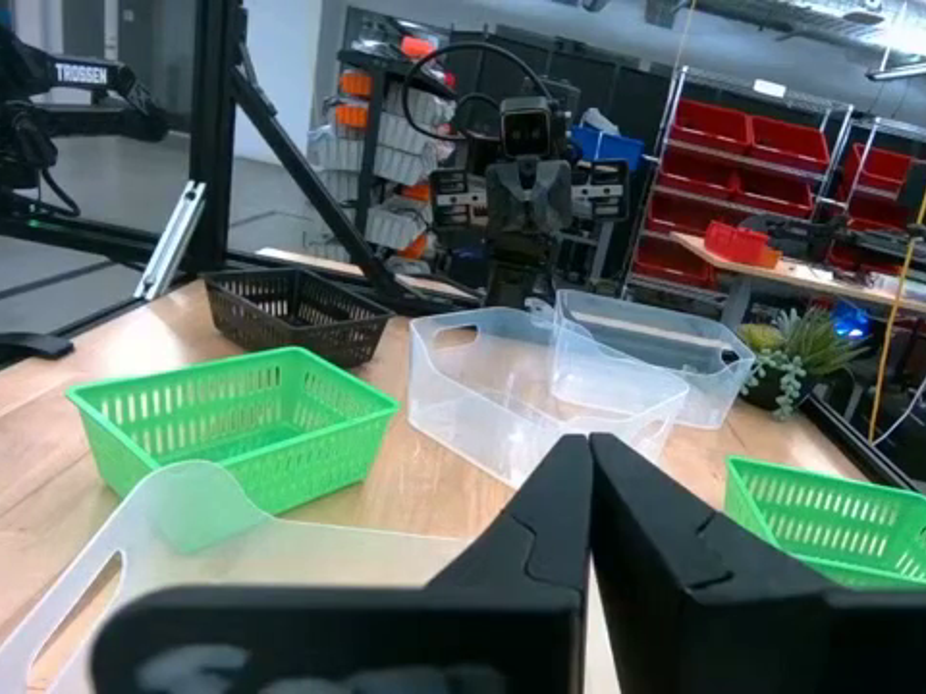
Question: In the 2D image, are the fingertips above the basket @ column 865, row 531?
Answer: Yes.

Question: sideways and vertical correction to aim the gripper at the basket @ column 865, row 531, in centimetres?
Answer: 22.6cm to the right, 21.5cm down.

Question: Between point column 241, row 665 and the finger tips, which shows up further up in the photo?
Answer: The finger tips.

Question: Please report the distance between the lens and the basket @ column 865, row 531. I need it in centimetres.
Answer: About 43.1cm.

